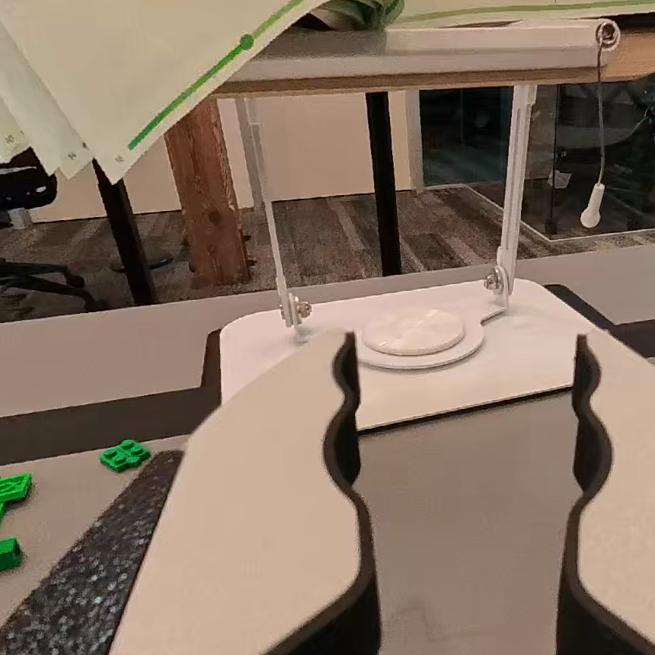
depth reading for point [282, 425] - 10.1cm
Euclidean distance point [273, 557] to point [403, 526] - 17.1cm
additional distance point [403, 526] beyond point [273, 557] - 15.9cm
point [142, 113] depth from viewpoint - 24.9cm
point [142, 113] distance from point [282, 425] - 18.2cm
